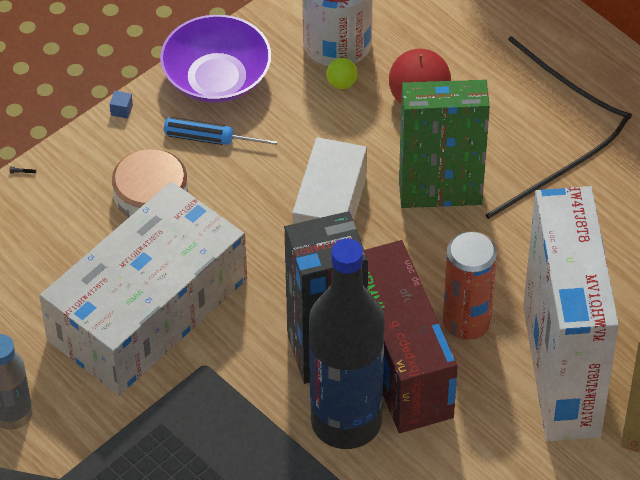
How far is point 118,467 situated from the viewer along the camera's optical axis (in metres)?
2.576

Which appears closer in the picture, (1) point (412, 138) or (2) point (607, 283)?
(2) point (607, 283)

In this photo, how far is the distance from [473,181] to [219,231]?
301mm

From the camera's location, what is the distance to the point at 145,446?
8.501 ft

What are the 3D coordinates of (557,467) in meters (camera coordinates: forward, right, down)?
(2.588, 0.249, 0.239)

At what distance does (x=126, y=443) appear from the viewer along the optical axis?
2.595 meters

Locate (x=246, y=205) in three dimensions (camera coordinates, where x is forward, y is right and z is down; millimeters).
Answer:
(2798, -83, -39)

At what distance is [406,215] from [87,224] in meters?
0.360

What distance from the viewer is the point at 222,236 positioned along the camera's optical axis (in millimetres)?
2663

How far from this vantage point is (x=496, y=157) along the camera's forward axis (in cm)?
283.7

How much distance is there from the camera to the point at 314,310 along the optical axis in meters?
2.467

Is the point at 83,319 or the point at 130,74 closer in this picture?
the point at 83,319

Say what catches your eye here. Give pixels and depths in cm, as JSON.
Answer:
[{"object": "bottle", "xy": [346, 355], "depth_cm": 246.1}, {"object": "can", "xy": [469, 285], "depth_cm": 259.9}]

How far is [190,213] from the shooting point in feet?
8.799

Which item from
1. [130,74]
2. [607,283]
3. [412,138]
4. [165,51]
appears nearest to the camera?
[607,283]

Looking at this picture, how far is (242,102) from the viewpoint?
2889 millimetres

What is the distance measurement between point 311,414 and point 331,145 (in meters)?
0.339

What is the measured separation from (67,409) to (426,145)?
0.485 meters
